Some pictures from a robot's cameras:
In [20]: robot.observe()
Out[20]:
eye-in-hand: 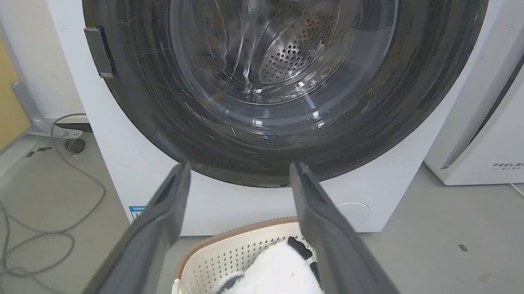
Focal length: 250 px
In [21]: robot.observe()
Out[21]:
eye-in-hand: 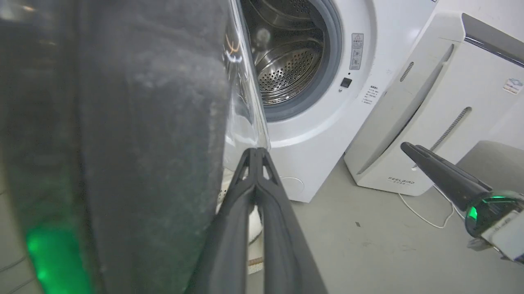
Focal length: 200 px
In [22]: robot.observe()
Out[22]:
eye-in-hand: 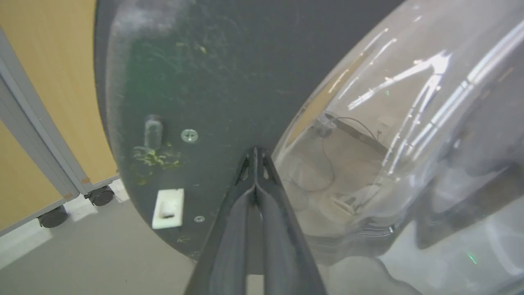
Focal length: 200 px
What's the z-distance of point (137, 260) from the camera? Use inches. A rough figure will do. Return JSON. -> {"estimate_in": 21}
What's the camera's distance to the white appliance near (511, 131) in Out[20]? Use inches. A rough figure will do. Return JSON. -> {"estimate_in": 27}
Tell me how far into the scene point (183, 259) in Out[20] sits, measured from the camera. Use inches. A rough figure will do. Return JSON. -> {"estimate_in": 16}
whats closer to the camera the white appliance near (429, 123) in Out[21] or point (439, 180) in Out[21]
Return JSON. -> {"estimate": "point (439, 180) in Out[21]"}
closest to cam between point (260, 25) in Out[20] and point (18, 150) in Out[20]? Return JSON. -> {"estimate": "point (260, 25) in Out[20]"}
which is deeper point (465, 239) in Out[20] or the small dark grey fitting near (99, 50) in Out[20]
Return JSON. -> {"estimate": "point (465, 239) in Out[20]"}
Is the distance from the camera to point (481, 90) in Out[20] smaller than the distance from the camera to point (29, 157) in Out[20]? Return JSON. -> {"estimate": true}
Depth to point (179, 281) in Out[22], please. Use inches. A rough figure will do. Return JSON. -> {"estimate_in": 20}
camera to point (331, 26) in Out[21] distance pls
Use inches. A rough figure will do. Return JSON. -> {"estimate_in": 17}
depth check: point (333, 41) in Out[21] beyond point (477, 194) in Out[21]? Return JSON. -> {"estimate": true}
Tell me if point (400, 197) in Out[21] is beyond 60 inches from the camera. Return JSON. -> {"estimate": false}
